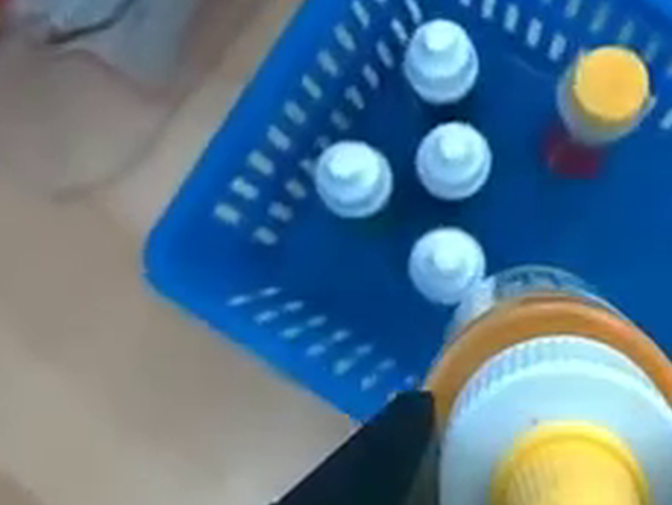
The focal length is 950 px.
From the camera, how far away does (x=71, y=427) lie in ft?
0.898

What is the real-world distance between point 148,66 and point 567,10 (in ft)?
0.345

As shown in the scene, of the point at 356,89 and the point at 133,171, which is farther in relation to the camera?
the point at 133,171

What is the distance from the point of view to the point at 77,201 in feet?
0.917

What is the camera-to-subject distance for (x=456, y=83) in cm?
22.9

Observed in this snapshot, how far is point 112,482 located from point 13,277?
63 millimetres

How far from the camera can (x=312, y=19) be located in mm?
217

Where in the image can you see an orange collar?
[470, 344]

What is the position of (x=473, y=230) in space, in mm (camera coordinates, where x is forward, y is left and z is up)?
(259, -38, 6)

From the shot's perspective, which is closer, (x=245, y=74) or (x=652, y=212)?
(x=652, y=212)

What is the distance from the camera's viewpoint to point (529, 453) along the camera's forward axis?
91 mm

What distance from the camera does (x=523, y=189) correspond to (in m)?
0.259

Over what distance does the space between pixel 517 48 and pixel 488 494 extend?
18.6 centimetres

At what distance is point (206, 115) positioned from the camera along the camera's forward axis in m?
0.277

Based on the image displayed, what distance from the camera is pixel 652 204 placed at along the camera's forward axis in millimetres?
253

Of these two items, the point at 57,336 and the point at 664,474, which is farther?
the point at 57,336

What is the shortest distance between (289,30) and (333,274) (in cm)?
7.1

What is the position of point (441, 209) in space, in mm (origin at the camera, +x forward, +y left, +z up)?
(259, -29, 11)
